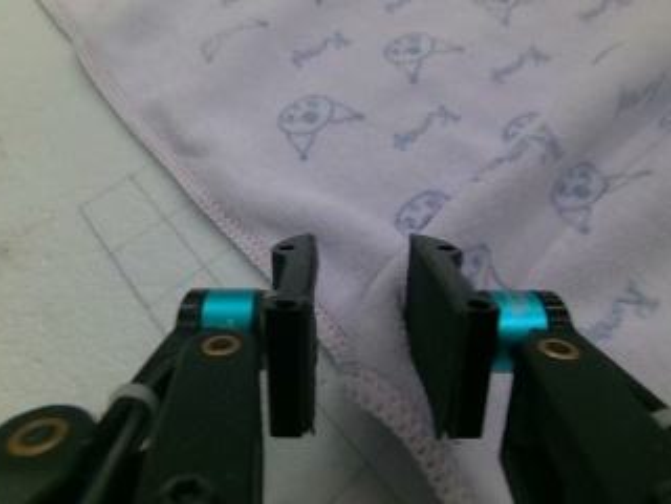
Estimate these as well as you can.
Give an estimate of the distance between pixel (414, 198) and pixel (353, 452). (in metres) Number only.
0.072
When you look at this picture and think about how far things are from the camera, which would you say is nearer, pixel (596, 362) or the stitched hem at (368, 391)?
pixel (596, 362)
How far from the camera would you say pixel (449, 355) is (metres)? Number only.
0.076
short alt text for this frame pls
Gripper jaws over printed fabric
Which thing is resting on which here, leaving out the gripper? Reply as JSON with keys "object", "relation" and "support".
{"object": "printed fabric", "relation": "on", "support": "white surface with grid lines"}
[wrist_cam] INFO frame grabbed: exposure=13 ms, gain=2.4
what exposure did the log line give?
The logged exposure was 13 ms.
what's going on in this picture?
A black gripper with teal parts has its two jaws open over the stitched edge of a pale lilac fabric with blue cartoon prints, lying on a light surface with grid lines.
